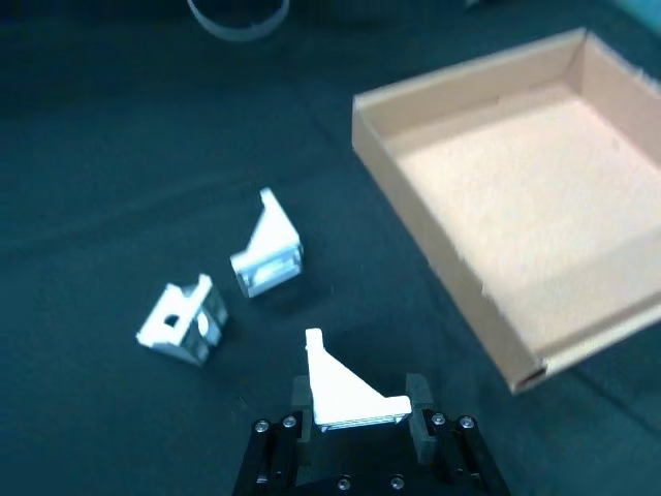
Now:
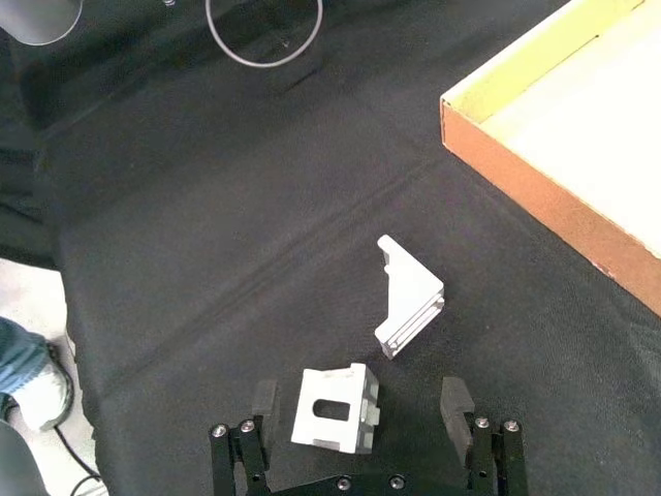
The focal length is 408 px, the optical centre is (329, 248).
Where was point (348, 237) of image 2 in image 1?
[248, 195]
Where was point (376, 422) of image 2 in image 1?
[215, 342]
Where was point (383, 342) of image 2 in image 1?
[237, 273]
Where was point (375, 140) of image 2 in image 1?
[299, 126]
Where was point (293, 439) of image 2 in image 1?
[139, 338]
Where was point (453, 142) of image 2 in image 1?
[358, 143]
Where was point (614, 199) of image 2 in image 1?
[462, 222]
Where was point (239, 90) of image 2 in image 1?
[200, 52]
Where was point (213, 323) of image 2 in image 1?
[105, 235]
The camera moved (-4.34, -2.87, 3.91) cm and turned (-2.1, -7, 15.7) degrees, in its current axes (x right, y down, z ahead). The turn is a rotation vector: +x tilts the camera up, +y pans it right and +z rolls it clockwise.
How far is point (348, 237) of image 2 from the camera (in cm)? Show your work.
In image 1: (248, 195)
Lens distortion: small
Corrected for the turn = (248, 195) rotated by (2.1, 7, -15.7) degrees = (285, 198)
Shift in x = 285 - 348 = -63 px
Pixels from centre = 285 - 329 = -44 px
Depth = (focal length · move right - pixels from centre · move ahead) / shift = (408 · (-4.34) - (-44) · 3.91) / (-63) = (-1770.72 - (-172.04)) / (-63) = -1598.68 / (-63) = 25.4 cm
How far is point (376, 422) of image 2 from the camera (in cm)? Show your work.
In image 1: (215, 342)
Lens distortion: small
Corrected for the turn = (215, 342) rotated by (2.1, 7, -15.7) degrees = (294, 344)
Shift in x = 294 - 376 = -82 px
Pixels from centre = 294 - 329 = -35 px
Depth = (focal length · move right - pixels from centre · move ahead) / shift = (408 · (-4.34) - (-35) · 3.91) / (-82) = (-1770.72 - (-136.85)) / (-82) = -1633.87 / (-82) = 19.9 cm
